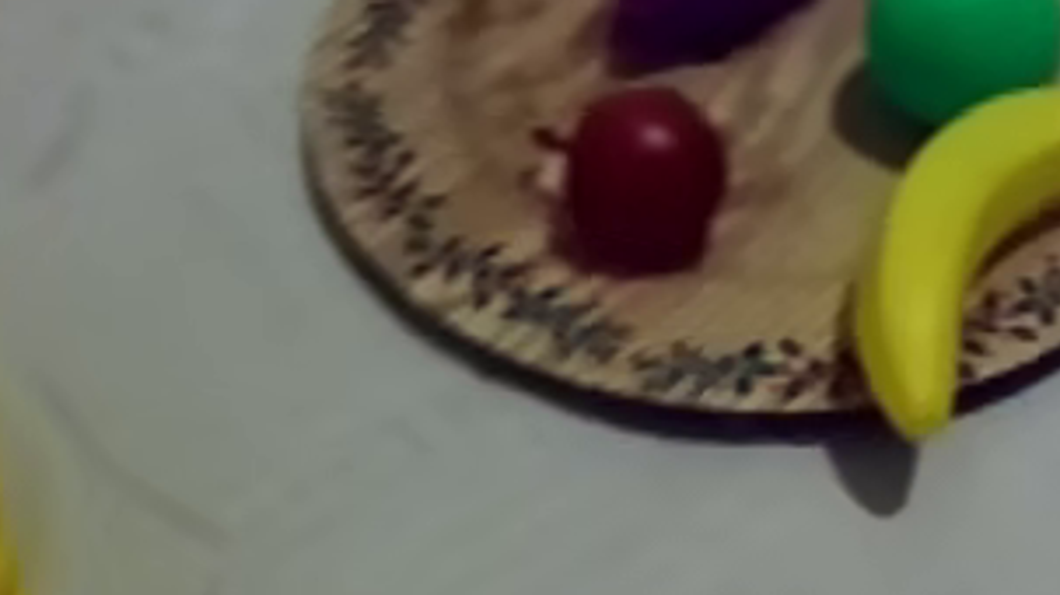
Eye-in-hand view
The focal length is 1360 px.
Question: Starting at the middle of the photo, does the path to the banana head away from or towards the left border?
[a] towards
[b] away from
Answer: b

Question: If the small red fruit at (648, 148) and the banana swapped places, which way would the banana have to move across the image, right or left?
[a] left
[b] right
Answer: a

